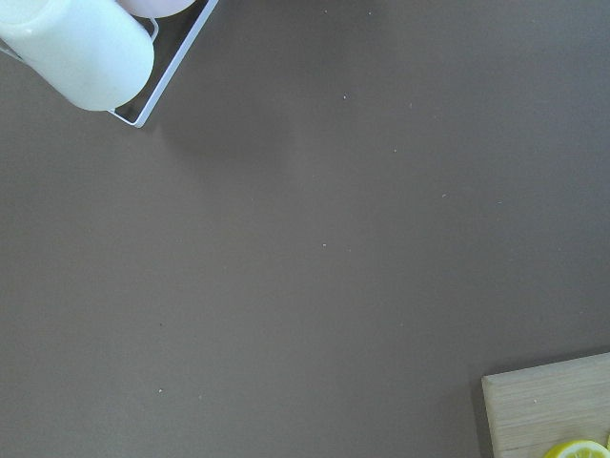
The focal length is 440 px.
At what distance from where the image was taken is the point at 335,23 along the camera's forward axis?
0.397 meters

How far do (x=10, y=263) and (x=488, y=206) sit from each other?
44.4 cm

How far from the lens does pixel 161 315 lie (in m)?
0.411

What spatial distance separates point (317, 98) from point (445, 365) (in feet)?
0.890

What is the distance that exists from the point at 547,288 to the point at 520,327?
4.3 centimetres

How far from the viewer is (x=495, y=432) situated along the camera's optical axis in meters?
0.400

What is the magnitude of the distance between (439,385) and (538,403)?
8.6 centimetres

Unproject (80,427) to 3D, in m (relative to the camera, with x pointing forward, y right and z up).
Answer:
(0.418, -0.213, -0.186)

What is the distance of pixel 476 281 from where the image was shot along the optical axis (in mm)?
406

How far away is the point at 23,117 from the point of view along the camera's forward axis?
1.327 ft

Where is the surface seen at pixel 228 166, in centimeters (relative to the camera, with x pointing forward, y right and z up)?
(40.4, -7.0, 5.9)

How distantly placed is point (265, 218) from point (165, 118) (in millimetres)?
128

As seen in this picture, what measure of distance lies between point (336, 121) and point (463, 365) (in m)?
0.253

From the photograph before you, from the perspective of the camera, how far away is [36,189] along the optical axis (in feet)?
1.337

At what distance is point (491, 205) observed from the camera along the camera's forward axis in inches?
15.84

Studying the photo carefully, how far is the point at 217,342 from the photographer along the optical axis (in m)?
0.412

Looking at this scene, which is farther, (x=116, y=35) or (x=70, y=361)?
(x=70, y=361)

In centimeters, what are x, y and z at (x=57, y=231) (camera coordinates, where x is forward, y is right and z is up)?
(40.9, -22.9, 0.0)

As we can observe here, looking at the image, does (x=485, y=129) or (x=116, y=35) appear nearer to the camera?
(x=116, y=35)

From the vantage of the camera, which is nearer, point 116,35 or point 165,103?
point 116,35

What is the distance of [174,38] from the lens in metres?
0.395
